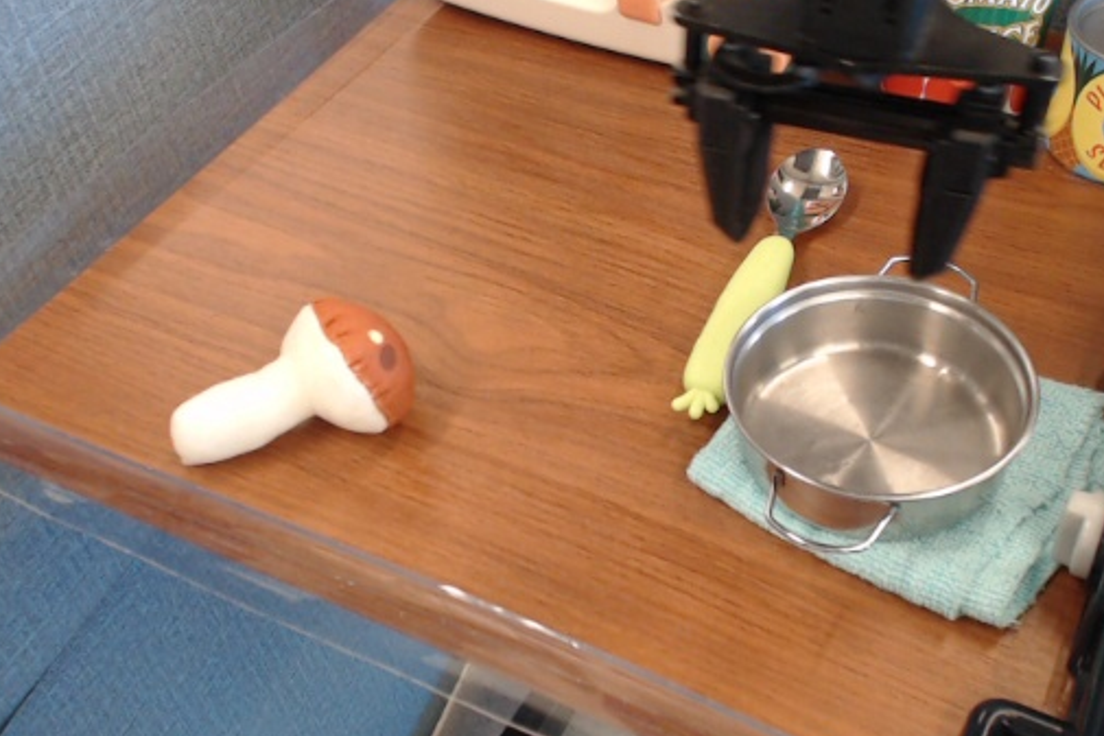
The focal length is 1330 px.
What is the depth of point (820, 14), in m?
0.329
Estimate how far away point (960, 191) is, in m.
0.347
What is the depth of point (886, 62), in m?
0.332
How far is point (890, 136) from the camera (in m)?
0.354
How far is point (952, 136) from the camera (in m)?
0.340
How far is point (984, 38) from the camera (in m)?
0.341
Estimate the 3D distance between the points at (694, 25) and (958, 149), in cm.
7.6
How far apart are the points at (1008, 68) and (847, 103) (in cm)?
4.3
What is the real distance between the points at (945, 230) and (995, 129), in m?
0.032
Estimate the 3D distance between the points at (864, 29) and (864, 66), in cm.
0.9
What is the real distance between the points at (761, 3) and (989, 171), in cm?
7.5
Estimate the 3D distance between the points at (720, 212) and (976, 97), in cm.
7.9
